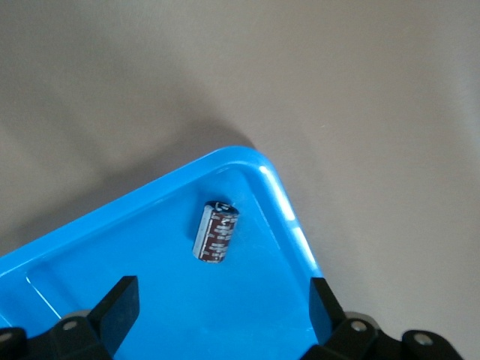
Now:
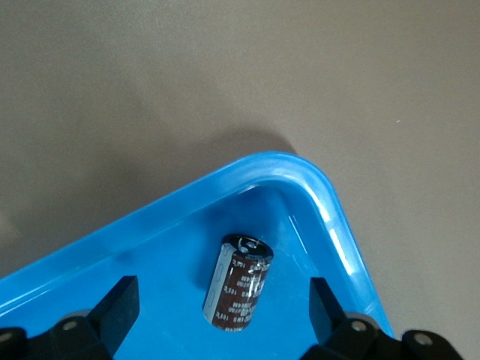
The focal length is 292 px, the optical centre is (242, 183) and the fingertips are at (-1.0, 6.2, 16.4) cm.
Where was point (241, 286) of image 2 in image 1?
[217, 231]
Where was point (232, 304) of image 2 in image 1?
[211, 244]
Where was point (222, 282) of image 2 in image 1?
[205, 230]
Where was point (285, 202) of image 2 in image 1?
[247, 180]
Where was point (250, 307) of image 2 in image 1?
[224, 246]
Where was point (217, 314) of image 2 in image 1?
[202, 251]
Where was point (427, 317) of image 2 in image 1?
[350, 264]
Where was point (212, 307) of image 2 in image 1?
[199, 247]
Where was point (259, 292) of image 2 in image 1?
[229, 237]
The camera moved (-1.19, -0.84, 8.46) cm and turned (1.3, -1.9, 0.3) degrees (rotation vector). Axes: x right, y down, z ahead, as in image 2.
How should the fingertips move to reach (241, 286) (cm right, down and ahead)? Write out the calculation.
In image 1: (217, 231)
Lens distortion: small
With the camera's turn undone = (217, 231) rotated by (-1.3, 1.9, -0.3) degrees = (227, 238)
Shift in y = 238 - 286 = -48 px
Pixels from centre = 238 - 183 = 55 px
Depth = (focal length · move down - pixels from centre · move ahead) / shift = (292 · (-0.84) - 55 · 8.46) / (-48) = (-245.28 - 465.3) / (-48) = -710.58 / (-48) = 14.8 cm
Right of the camera = (x - centre x) · depth / focal length = (241 - 242) · 14.8 / 292 = -0.1 cm
Down from the camera = (y - centre y) · depth / focal length = (286 - 183) · 14.8 / 292 = 5.2 cm
Offset = (right, down, depth) - fingertips = (-0.1, 5.2, 14.8) - (-1.0, 6.2, 16.4) = (0.9, -1.0, -1.6) cm
Is that point where the fingertips would close? maybe
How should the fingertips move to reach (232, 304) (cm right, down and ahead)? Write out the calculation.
In image 1: (211, 244)
Lens distortion: small
With the camera's turn undone = (211, 244) rotated by (-1.3, 1.9, -0.3) degrees = (221, 251)
Shift in y = 251 - 304 = -53 px
Pixels from centre = 251 - 183 = 68 px
Depth = (focal length · move down - pixels from centre · move ahead) / shift = (292 · (-0.84) - 68 · 8.46) / (-53) = (-245.28 - 575.28) / (-53) = -820.56 / (-53) = 15.5 cm
Right of the camera = (x - centre x) · depth / focal length = (232 - 242) · 15.5 / 292 = -0.5 cm
Down from the camera = (y - centre y) · depth / focal length = (304 - 183) · 15.5 / 292 = 6.4 cm
Offset = (right, down, depth) - fingertips = (-0.5, 6.4, 15.5) - (-1.0, 6.2, 16.4) = (0.5, 0.2, -0.9) cm
Is that point where the fingertips would close? yes
